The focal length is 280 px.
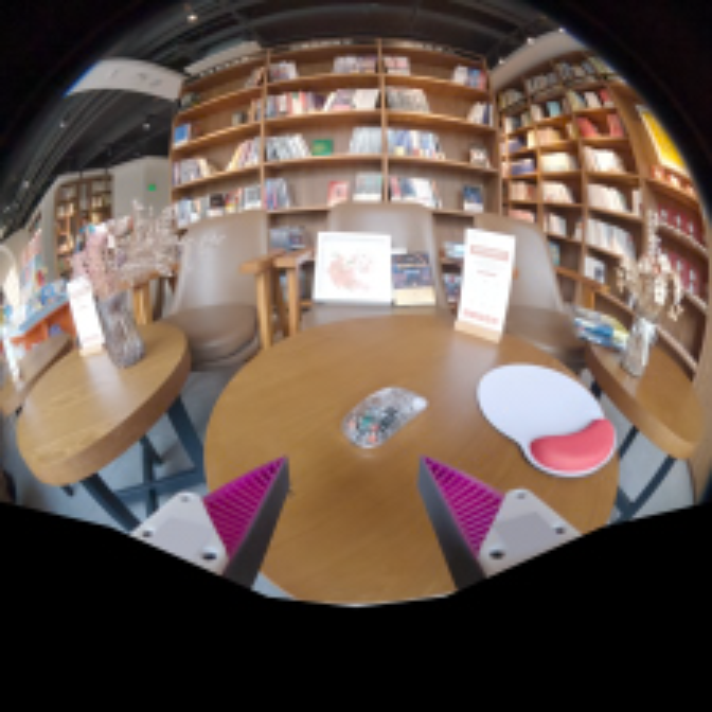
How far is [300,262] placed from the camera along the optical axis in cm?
88.7

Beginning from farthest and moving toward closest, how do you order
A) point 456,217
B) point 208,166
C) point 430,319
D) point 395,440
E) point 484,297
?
point 456,217, point 208,166, point 430,319, point 484,297, point 395,440

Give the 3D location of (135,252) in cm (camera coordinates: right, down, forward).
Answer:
(-39.5, -18.3, 34.8)

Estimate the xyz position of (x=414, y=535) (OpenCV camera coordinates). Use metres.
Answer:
(0.051, 0.156, 0.200)

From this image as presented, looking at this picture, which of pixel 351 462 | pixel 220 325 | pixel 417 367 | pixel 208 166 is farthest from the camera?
pixel 208 166

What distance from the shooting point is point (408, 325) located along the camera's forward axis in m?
0.599

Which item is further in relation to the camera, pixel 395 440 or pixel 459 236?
pixel 459 236

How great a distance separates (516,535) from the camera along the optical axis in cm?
6.7

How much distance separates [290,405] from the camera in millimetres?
363

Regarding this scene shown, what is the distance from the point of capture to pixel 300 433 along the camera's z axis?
12.41 inches

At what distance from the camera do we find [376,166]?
5.921 ft

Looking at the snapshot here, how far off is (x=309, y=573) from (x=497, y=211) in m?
2.332

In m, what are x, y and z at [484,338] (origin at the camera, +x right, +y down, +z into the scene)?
(0.272, -0.035, 0.546)

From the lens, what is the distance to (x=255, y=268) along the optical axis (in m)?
0.769

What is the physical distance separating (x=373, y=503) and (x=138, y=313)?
1.221 m

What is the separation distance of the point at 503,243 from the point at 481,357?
0.227m

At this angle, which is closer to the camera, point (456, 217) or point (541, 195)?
point (456, 217)

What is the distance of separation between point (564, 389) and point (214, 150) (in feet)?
8.761

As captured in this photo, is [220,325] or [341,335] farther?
[220,325]

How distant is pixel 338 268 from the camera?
1.049 metres

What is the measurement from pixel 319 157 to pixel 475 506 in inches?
81.61

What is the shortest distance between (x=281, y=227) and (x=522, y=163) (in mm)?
3048

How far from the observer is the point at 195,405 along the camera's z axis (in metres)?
1.216
